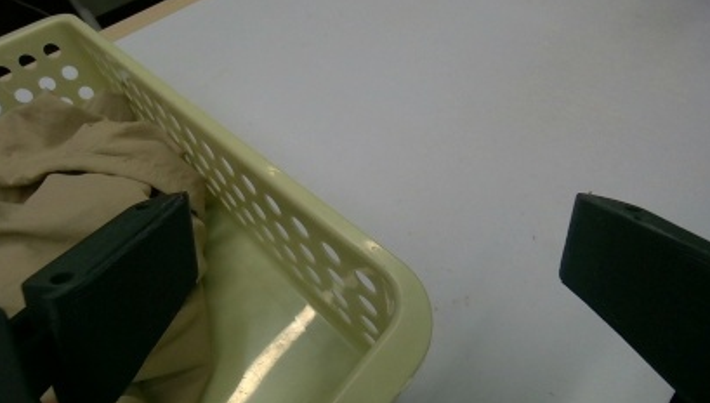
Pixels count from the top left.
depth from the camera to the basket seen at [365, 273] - 10.5 centimetres.
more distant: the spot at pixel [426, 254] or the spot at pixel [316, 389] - The spot at pixel [426, 254].
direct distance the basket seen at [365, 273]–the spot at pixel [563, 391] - 11.2 centimetres.
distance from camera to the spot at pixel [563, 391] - 15.4 centimetres.
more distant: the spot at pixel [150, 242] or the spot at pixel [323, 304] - The spot at pixel [323, 304].
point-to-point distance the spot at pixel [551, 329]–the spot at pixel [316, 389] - 10.6 centimetres.
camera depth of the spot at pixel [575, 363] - 15.9 centimetres.
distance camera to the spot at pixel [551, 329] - 16.8 centimetres.
